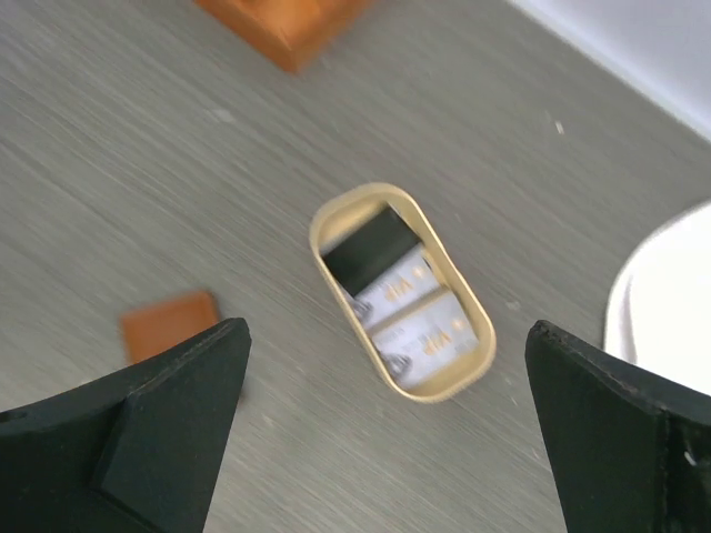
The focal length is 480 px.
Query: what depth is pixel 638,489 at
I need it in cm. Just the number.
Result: 7.8
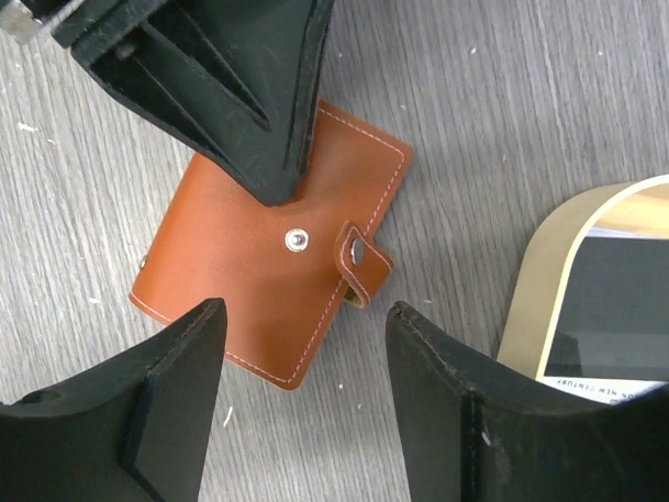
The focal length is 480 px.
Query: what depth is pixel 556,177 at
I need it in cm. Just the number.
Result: 19.5
